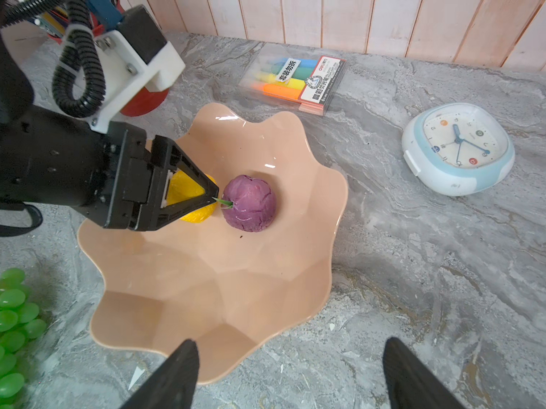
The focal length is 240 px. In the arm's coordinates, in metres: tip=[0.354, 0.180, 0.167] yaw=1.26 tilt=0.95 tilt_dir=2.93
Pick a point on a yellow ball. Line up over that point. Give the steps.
Yellow ball: at (183, 189)
Where the gripper would land: (309, 347)
Offset right in the image ≈ -0.111 m
Offset up in the image ≈ 0.128 m
Image right, in the arm's axes = (cos(yaw), sin(yaw)) = (cos(1.26), sin(1.26)) = (0.306, 0.952)
Image up, in the arm's axes = (-sin(yaw), cos(yaw)) = (-0.952, 0.306)
Move = offset right * image right + offset up * image up = -0.111 * (0.306, 0.952) + 0.128 * (-0.952, 0.306) = (-0.156, -0.067) m
Target = tip + move = (0.354, 0.180) + (-0.156, -0.067) = (0.198, 0.113) m
Length of the move = sqrt((-0.156)^2 + (-0.067)^2) = 0.170 m
Already lined up (within 0.02 m)? 0.170 >= 0.02, so no
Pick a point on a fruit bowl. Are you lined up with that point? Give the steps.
Fruit bowl: at (215, 284)
Where the gripper would land: (309, 347)
Offset right in the image ≈ -0.095 m
Offset up in the image ≈ 0.057 m
Image right, in the arm's axes = (cos(yaw), sin(yaw)) = (cos(1.26), sin(1.26)) = (0.306, 0.952)
Image up, in the arm's axes = (-sin(yaw), cos(yaw)) = (-0.952, 0.306)
Move = offset right * image right + offset up * image up = -0.095 * (0.306, 0.952) + 0.057 * (-0.952, 0.306) = (-0.083, -0.073) m
Target = tip + move = (0.354, 0.180) + (-0.083, -0.073) = (0.271, 0.107) m
Length of the move = sqrt((-0.083)^2 + (-0.073)^2) = 0.111 m
Lined up (within 0.02 m)? 0.111 >= 0.02, so no
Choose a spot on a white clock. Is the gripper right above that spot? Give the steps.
White clock: at (459, 153)
Where the gripper would land: (309, 347)
Offset right in the image ≈ 0.164 m
Offset up in the image ≈ 0.165 m
Image right, in the arm's axes = (cos(yaw), sin(yaw)) = (cos(1.26), sin(1.26)) = (0.306, 0.952)
Image up, in the arm's axes = (-sin(yaw), cos(yaw)) = (-0.952, 0.306)
Move = offset right * image right + offset up * image up = 0.164 * (0.306, 0.952) + 0.165 * (-0.952, 0.306) = (-0.107, 0.207) m
Target = tip + move = (0.354, 0.180) + (-0.107, 0.207) = (0.247, 0.387) m
Length of the move = sqrt((-0.107)^2 + 0.207^2) = 0.233 m
Lined up (within 0.02 m)? 0.233 >= 0.02, so no
